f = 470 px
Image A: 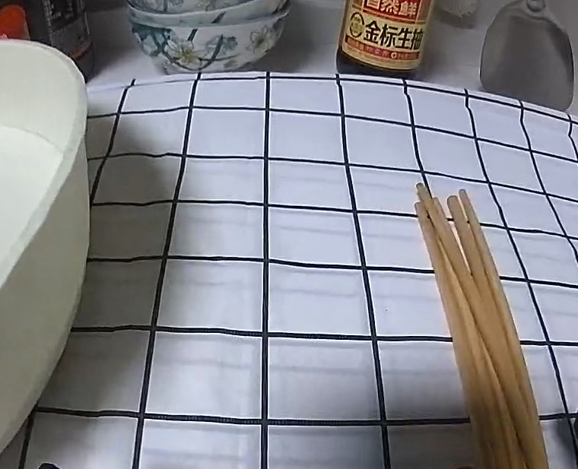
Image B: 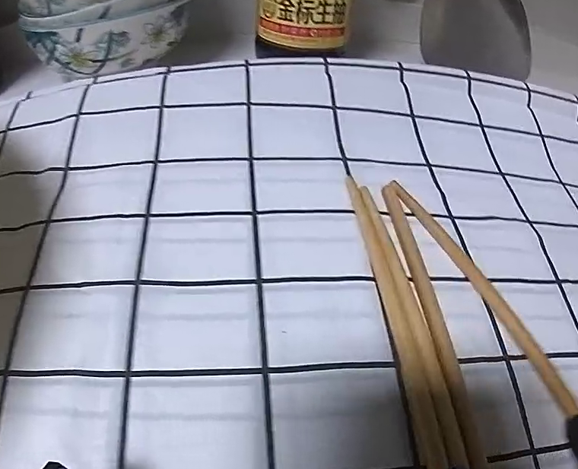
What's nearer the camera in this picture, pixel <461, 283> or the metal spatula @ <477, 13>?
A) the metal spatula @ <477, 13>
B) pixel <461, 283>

B

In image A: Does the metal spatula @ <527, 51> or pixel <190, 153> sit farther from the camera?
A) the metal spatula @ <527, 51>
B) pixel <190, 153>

A

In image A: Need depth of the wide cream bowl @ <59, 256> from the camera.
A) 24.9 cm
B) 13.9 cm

B

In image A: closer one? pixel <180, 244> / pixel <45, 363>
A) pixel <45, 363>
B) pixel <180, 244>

A

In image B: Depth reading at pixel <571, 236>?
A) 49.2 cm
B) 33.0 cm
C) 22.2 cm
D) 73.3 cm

C

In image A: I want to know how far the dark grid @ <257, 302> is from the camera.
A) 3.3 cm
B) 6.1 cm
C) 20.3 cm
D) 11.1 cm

C

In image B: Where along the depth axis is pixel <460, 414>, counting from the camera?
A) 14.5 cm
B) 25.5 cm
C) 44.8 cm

A

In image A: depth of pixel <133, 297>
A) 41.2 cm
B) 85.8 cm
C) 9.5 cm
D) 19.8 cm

D

